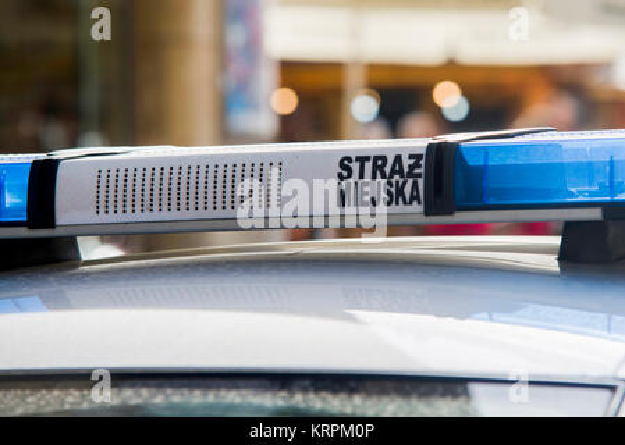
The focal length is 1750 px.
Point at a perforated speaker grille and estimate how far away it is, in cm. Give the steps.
Position in the image: (184, 188)
Opposite edges: (96, 193), (281, 181)
Apparent size = √((281 - 96)² + (193 - 181)²) = 185 px
Physical size ≈ 22.0 cm
Distance from the camera = focal length × physical size / apparent size = 1750 × 22.0 / 185 = 208.1 cm
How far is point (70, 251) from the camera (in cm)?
240.7
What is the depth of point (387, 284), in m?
1.91
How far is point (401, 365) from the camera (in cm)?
166.6
